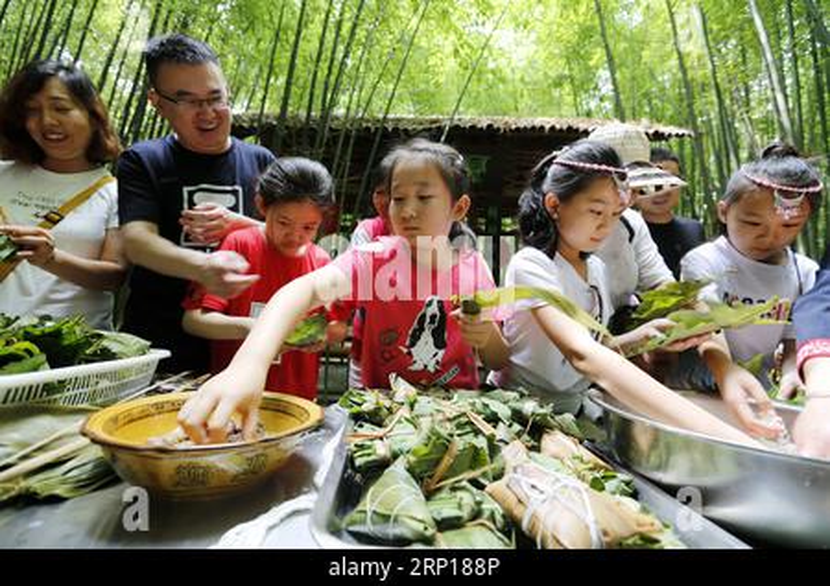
estimated depth of the baseball cap at column 624, row 140: 49.3 inches
the man's eyeglasses at column 198, row 102 distance from viewpoint: 40.7 inches
distance the baseball cap at column 624, row 140 to the man's eyeglasses at column 198, row 102: 35.1 inches
measured depth of point column 177, row 45: 40.3 inches
point column 71, row 117 distance from viewpoint: 42.0 inches
distance camera to point column 200, row 349: 41.9 inches
real distance point column 200, row 349 to point column 71, row 117: 19.8 inches
point column 76, row 209 distance from point column 177, row 45: 14.4 inches
